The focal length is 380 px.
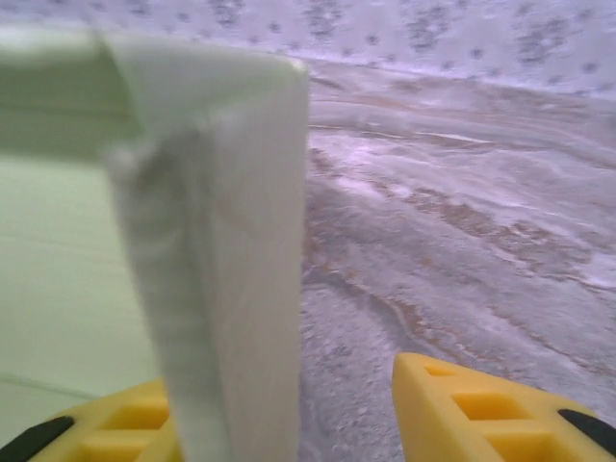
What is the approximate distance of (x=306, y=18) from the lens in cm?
42.5

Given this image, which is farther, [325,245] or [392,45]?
[392,45]

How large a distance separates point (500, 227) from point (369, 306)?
0.116m

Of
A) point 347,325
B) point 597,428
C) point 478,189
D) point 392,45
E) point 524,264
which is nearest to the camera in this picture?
point 597,428

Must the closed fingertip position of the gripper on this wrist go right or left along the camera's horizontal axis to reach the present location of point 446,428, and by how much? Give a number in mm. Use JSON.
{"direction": "right", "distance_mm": 21}

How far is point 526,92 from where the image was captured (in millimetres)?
384

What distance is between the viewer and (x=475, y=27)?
39.1cm

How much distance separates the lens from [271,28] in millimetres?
441

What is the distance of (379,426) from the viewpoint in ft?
0.561

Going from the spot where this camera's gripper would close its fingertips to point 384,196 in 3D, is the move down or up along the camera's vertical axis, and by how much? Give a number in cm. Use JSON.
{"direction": "up", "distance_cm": 6.1}

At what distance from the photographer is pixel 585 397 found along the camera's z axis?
0.598 feet

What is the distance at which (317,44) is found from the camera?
0.442 meters

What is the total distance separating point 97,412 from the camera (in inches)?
2.59

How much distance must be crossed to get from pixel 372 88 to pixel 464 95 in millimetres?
92

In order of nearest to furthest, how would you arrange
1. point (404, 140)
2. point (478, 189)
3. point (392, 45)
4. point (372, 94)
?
1. point (478, 189)
2. point (404, 140)
3. point (372, 94)
4. point (392, 45)

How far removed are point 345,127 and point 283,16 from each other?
0.193m

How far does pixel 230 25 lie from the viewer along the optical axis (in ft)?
1.476

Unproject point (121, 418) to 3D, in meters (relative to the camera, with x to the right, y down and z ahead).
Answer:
(-0.035, 0.035, 0.069)

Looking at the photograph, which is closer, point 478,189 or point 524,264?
point 524,264

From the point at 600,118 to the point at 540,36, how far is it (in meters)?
0.105

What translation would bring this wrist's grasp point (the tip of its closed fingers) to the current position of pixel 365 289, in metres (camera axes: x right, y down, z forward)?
(0.032, -0.002, 0.127)

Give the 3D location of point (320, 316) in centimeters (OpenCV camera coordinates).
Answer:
(0.6, 4.7, 20.8)

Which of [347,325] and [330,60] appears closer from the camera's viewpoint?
[347,325]

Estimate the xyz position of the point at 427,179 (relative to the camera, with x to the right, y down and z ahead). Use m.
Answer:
(0.091, -0.040, 0.288)

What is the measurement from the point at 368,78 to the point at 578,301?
28.4cm

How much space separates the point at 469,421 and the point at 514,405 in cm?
1.2

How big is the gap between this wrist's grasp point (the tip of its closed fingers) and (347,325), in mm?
114
